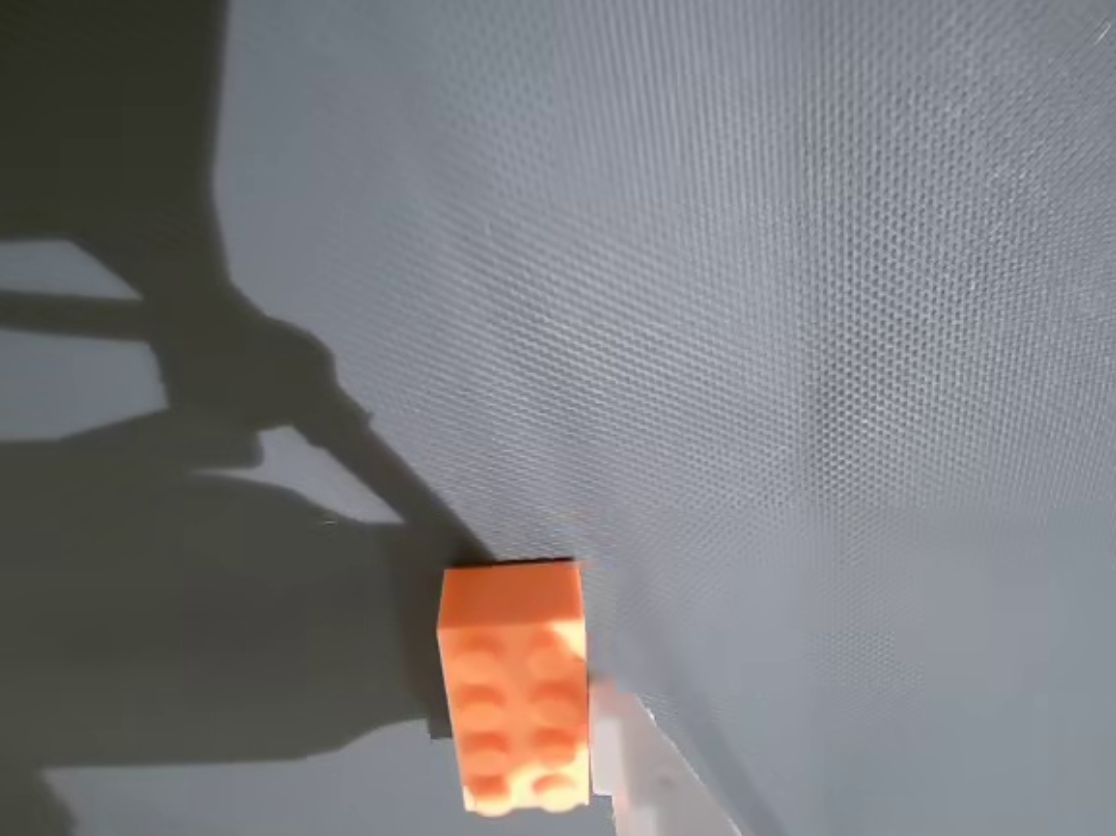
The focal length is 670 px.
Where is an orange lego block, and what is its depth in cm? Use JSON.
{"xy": [512, 641], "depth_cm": 9.5}
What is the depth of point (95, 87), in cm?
7.6
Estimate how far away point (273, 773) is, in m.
0.12
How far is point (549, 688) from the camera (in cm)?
9.8
